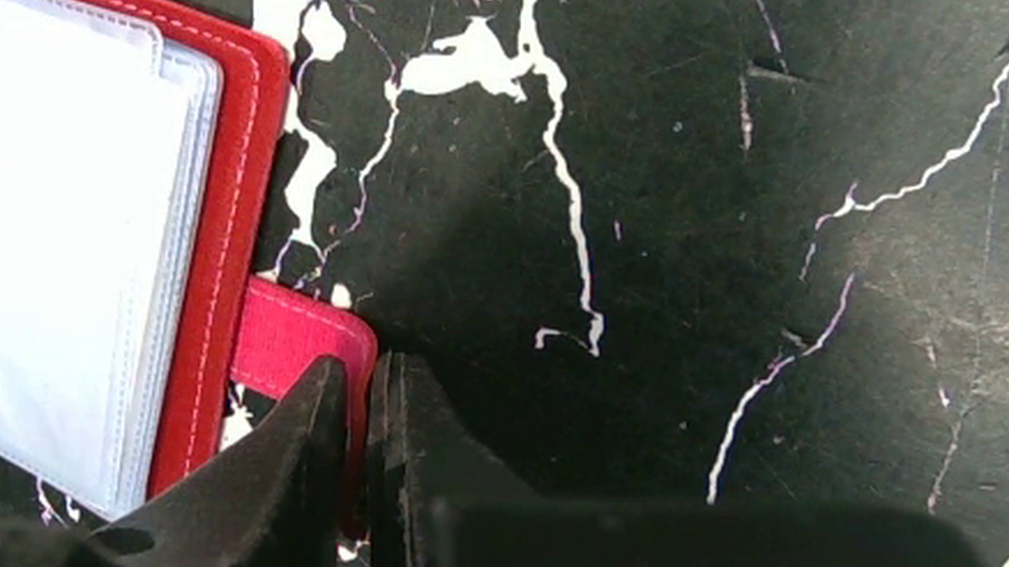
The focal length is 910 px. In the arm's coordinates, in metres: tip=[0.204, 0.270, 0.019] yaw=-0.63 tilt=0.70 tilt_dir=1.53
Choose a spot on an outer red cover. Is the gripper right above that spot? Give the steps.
Outer red cover: at (254, 63)
Going straight down, the gripper lands at: (367, 367)
Offset right in the image ≈ -0.020 m
Offset up in the image ≈ 0.049 m
Image right, in the arm's axes = (cos(yaw), sin(yaw)) = (cos(-0.63), sin(-0.63)) = (0.808, -0.589)
Image up, in the arm's axes = (-sin(yaw), cos(yaw)) = (0.589, 0.808)
Move = offset right * image right + offset up * image up = -0.020 * (0.808, -0.589) + 0.049 * (0.589, 0.808) = (0.013, 0.051) m
Goal = tip + move = (0.204, 0.270) + (0.013, 0.051) = (0.217, 0.321) m
Distance to move = sqrt(0.013^2 + 0.051^2) = 0.053 m
Lined up (within 0.02 m)? 0.053 >= 0.02, so no
